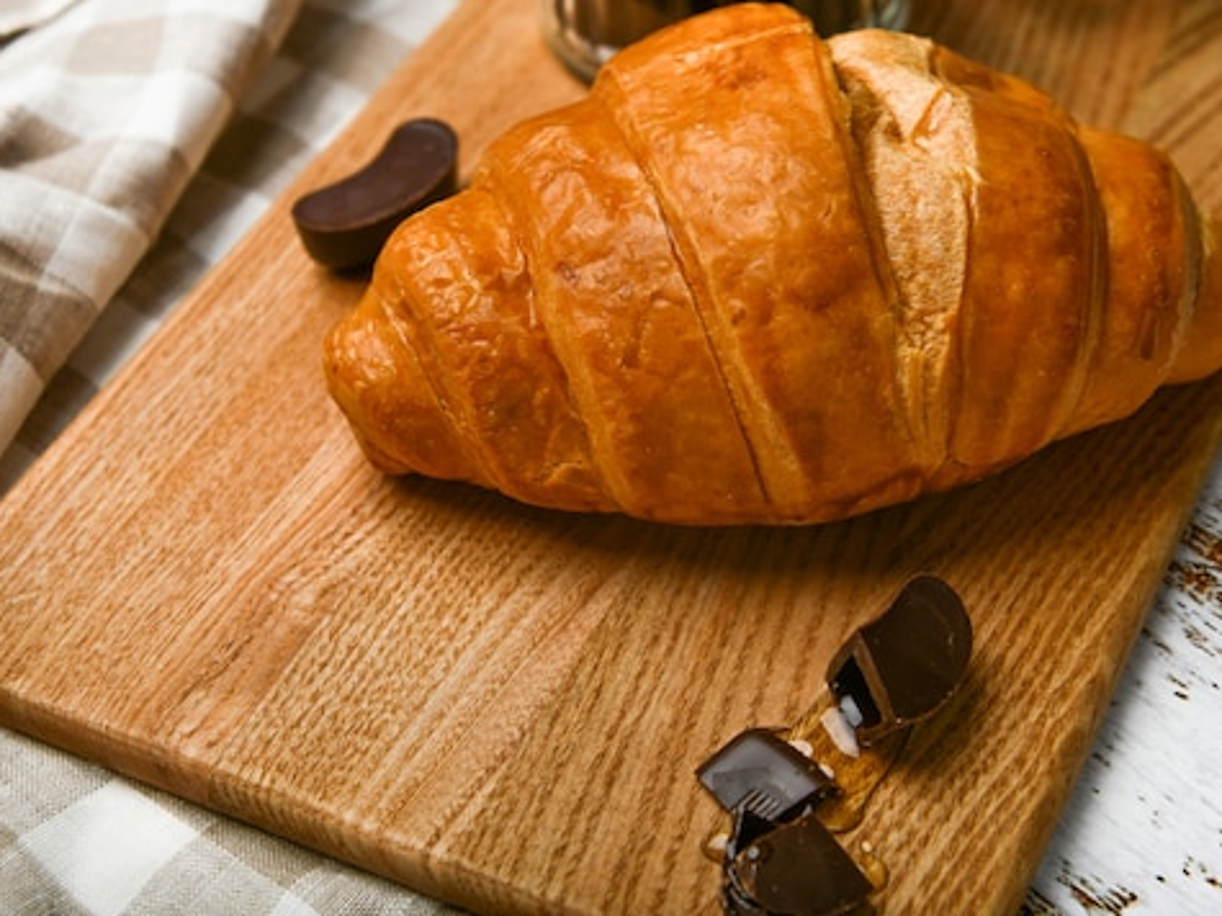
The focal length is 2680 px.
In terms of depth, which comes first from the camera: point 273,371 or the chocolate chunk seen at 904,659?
chocolate chunk seen at 904,659
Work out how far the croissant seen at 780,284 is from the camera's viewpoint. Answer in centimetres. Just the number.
42
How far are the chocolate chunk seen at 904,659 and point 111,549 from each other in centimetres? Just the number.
14
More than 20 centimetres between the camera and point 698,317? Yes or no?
yes
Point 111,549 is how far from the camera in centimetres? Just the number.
46
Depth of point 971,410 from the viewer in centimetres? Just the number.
43
